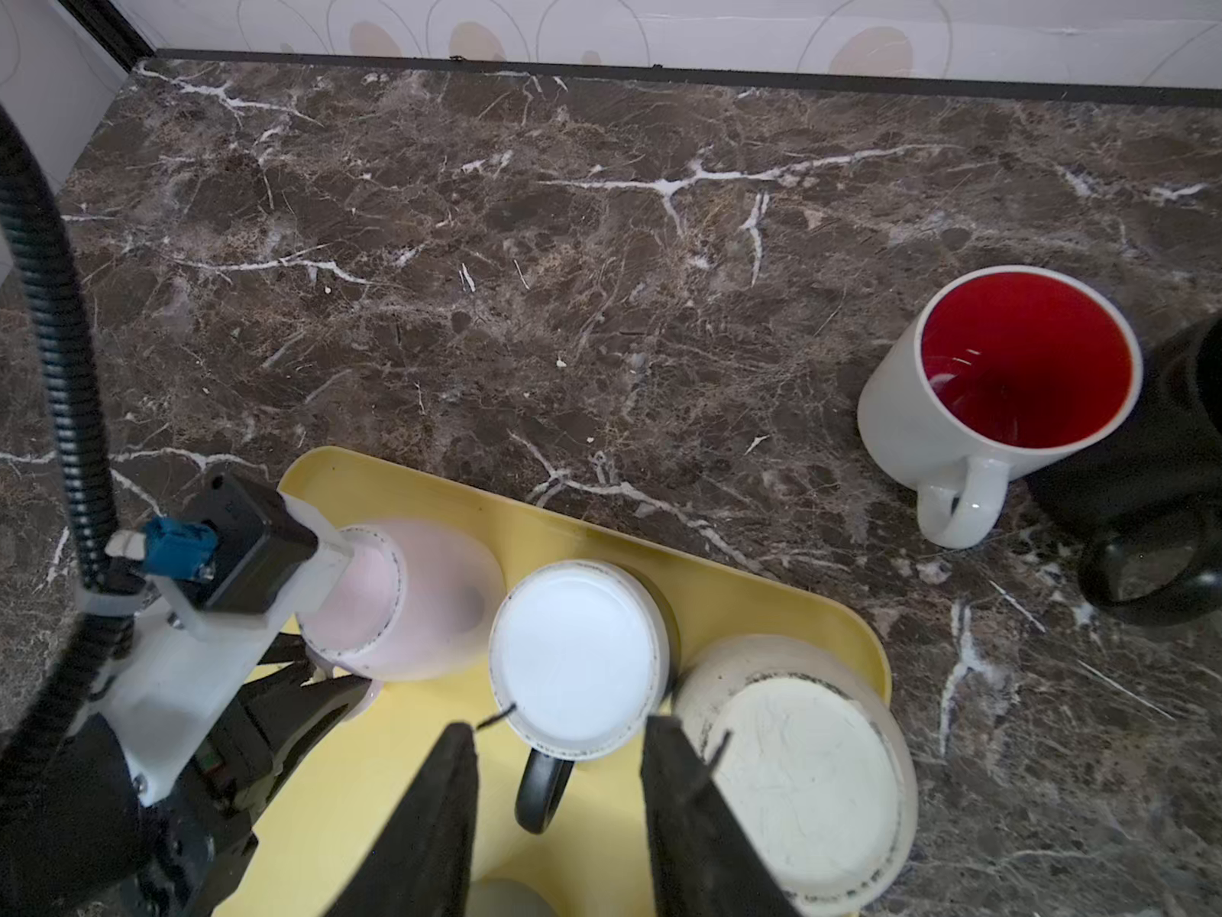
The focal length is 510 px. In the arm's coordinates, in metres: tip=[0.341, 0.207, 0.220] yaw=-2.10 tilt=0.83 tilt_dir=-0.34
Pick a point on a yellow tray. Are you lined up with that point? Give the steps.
Yellow tray: pixel (584, 864)
Spot straight below the gripper: (613, 698)
Gap right in the image ~ -0.029 m
Gap up in the image ~ -0.082 m
Image right, in the arm's axes = (cos(yaw), sin(yaw)) = (cos(-2.10), sin(-2.10)) = (-0.505, -0.863)
Image up, in the arm's axes = (-sin(yaw), cos(yaw)) = (0.863, -0.505)
Move = gap right * image right + gap up * image up = -0.029 * (-0.505, -0.863) + (-0.082) * (0.863, -0.505) = (-0.056, 0.066) m
New position = tip + move = (0.341, 0.207) + (-0.056, 0.066) = (0.285, 0.273) m
Distance to move = sqrt((-0.056)**2 + 0.066**2) = 0.087 m
Lined up (within 0.02 m)? 0.087 >= 0.02, so no
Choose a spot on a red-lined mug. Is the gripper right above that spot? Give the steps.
Red-lined mug: pixel (1007, 380)
Spot straight below the gripper: (613, 698)
Gap right in the image ~ 0.213 m
Gap up in the image ~ 0.144 m
Image right, in the arm's axes = (cos(yaw), sin(yaw)) = (cos(-2.10), sin(-2.10)) = (-0.505, -0.863)
Image up, in the arm's axes = (-sin(yaw), cos(yaw)) = (0.863, -0.505)
Move = gap right * image right + gap up * image up = 0.213 * (-0.505, -0.863) + 0.144 * (0.863, -0.505) = (0.017, -0.257) m
New position = tip + move = (0.341, 0.207) + (0.017, -0.257) = (0.358, -0.050) m
Distance to move = sqrt(0.017**2 + (-0.257)**2) = 0.258 m
Lined up (within 0.02 m)? 0.258 >= 0.02, so no
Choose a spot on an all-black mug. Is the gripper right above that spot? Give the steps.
All-black mug: pixel (1123, 485)
Spot straight below the gripper: (613, 698)
Gap right in the image ~ 0.225 m
Gap up in the image ~ 0.079 m
Image right, in the arm's axes = (cos(yaw), sin(yaw)) = (cos(-2.10), sin(-2.10)) = (-0.505, -0.863)
Image up, in the arm's axes = (-sin(yaw), cos(yaw)) = (0.863, -0.505)
Move = gap right * image right + gap up * image up = 0.225 * (-0.505, -0.863) + 0.079 * (0.863, -0.505) = (-0.045, -0.234) m
New position = tip + move = (0.341, 0.207) + (-0.045, -0.234) = (0.296, -0.027) m
Distance to move = sqrt((-0.045)**2 + (-0.234)**2) = 0.238 m
Lined up (within 0.02 m)? 0.238 >= 0.02, so no
